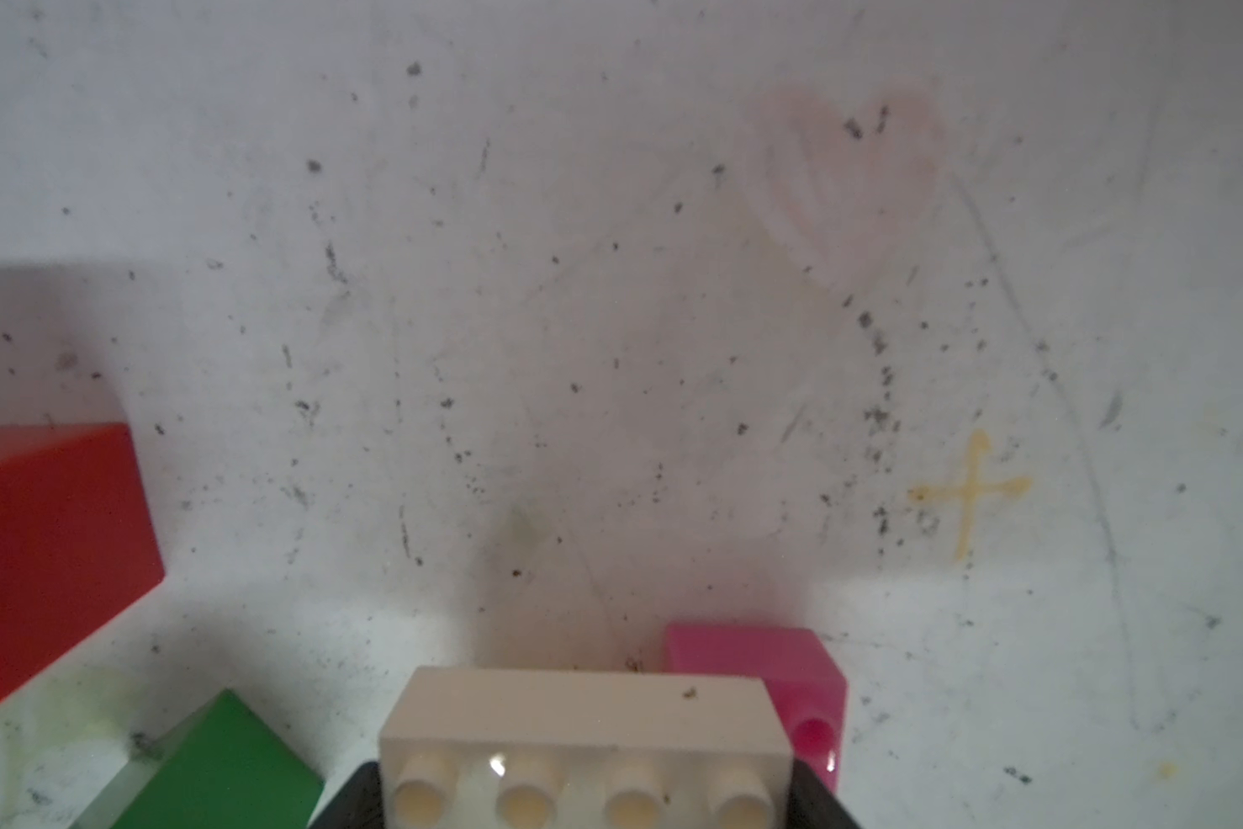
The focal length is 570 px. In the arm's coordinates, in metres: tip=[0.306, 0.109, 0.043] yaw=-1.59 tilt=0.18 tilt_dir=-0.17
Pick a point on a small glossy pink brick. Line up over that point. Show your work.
Small glossy pink brick: at (742, 642)
Spot straight below the gripper: (587, 786)
Offset right in the picture ≈ 0.033 m
Offset up in the picture ≈ 0.008 m
Picture right, in the arm's axes = (cos(yaw), sin(yaw)) = (cos(-1.59), sin(-1.59)) = (-0.019, -1.000)
Picture up, in the arm's axes = (-sin(yaw), cos(yaw)) = (1.000, -0.019)
Move = offset right · picture right + offset up · picture up = 0.033 · (-0.019, -1.000) + 0.008 · (1.000, -0.019) = (0.007, -0.033) m
Goal = tip + move = (0.306, 0.109) + (0.007, -0.033) = (0.313, 0.076) m
Length of the move = √(0.007² + (-0.033)²) = 0.034 m
Lined up before moving (within 0.02 m)? 0.034 ≥ 0.02, so no
